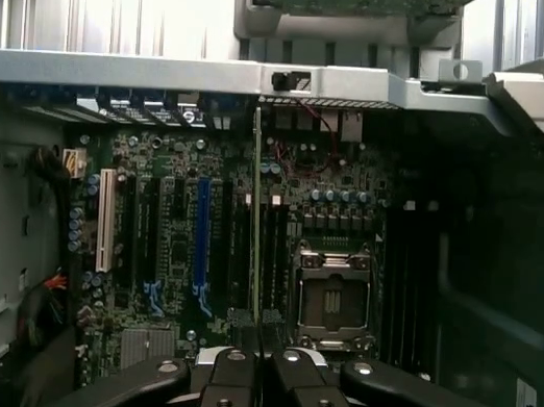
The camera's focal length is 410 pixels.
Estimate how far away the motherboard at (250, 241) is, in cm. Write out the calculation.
Real size: about 26.9 cm
Endpoints: (75, 258), (383, 229)
Size in the image = sqrt((383 - 75)^2 + (258 - 229)^2) = 309 px
Distance = focal length * real size / size in the image = 410 * 26.9 / 309 = 35.7 cm
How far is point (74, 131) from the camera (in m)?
0.36
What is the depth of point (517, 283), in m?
0.27
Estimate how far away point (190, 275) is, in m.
0.36
